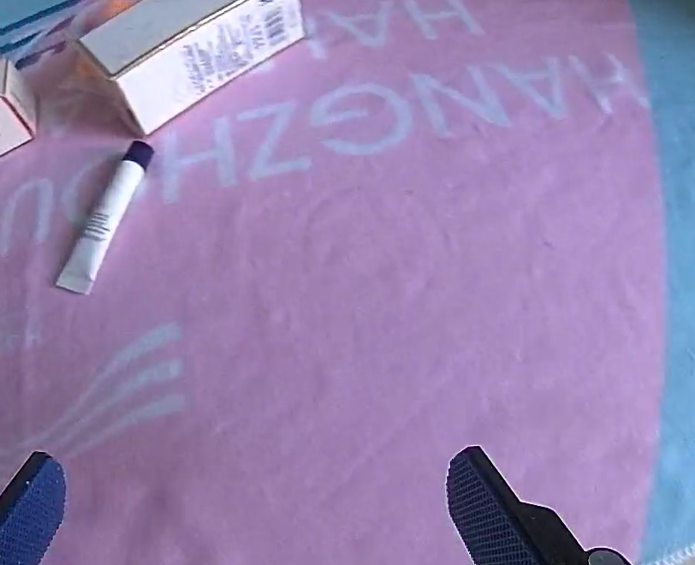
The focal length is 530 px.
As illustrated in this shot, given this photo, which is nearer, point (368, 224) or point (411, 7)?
point (368, 224)

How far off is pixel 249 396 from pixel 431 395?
0.224 feet

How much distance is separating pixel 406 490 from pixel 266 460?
52mm

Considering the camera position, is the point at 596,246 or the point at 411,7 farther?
the point at 411,7

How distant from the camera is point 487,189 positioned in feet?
0.744

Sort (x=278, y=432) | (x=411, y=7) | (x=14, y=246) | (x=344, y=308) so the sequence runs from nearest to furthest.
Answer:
1. (x=278, y=432)
2. (x=344, y=308)
3. (x=14, y=246)
4. (x=411, y=7)

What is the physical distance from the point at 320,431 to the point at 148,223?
125 millimetres

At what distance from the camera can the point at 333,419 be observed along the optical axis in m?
0.187

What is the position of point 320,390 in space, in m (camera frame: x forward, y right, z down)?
(0.192, -0.010, 0.040)

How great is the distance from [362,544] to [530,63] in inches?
9.90

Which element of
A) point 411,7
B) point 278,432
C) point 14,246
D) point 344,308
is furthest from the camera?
point 411,7

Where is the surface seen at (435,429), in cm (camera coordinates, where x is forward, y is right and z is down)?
(18.3, 3.3, 5.2)

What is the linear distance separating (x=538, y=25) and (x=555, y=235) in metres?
0.153

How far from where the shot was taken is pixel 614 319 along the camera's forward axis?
0.645 feet

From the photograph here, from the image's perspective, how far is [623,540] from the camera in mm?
159

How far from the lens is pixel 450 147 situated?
0.783 ft

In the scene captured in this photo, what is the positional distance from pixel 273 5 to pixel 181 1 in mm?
48

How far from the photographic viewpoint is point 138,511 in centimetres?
17.4

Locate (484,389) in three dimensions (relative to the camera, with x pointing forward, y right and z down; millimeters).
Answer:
(188, 52, 39)

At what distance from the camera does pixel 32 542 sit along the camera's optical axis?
80mm

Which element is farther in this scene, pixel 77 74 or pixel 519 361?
pixel 77 74

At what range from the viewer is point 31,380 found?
200 millimetres

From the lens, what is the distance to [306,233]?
8.77 inches
